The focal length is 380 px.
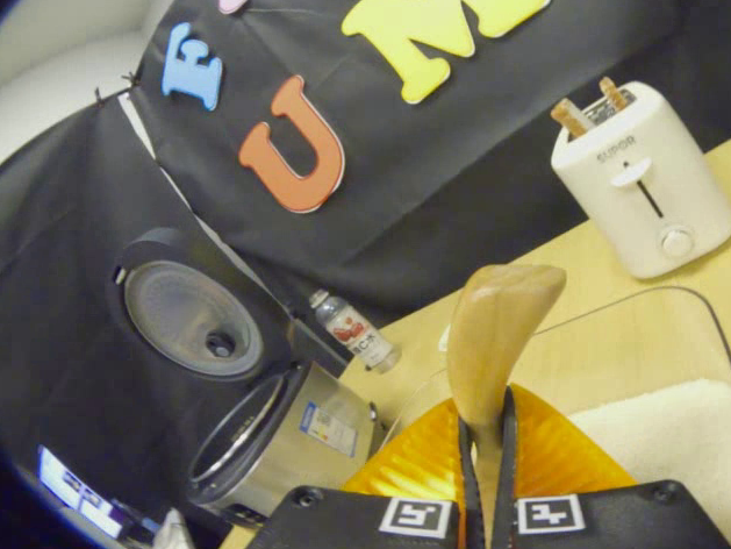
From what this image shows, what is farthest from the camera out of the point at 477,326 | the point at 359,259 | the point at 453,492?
the point at 359,259

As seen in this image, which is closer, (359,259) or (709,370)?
(709,370)

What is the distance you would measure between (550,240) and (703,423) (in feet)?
1.757

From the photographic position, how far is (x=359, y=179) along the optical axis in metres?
0.766

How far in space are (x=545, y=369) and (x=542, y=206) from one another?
38.4cm

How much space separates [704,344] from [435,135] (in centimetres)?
58.6

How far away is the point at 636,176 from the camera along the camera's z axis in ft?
0.747

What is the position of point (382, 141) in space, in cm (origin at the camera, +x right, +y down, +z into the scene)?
(2.3, -29.3, 69.4)

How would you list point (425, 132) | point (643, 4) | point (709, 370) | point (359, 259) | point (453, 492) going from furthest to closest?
point (359, 259) → point (425, 132) → point (643, 4) → point (709, 370) → point (453, 492)

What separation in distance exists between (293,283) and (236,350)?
54.1 cm

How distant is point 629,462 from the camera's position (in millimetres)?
164

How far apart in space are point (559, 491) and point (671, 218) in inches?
11.42

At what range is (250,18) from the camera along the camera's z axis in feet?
2.268

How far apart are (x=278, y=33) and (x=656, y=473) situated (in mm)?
998

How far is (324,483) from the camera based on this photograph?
286 millimetres

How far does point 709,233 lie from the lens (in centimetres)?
22.0

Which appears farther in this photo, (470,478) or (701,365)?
(701,365)

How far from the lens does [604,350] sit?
0.939ft

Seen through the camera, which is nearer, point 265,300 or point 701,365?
point 701,365

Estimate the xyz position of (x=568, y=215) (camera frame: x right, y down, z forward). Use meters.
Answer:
(0.352, -0.116, 0.577)

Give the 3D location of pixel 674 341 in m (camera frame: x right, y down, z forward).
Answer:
(0.242, 0.070, 0.222)

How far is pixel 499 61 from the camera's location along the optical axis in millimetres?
502

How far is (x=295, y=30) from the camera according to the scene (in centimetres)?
65.9
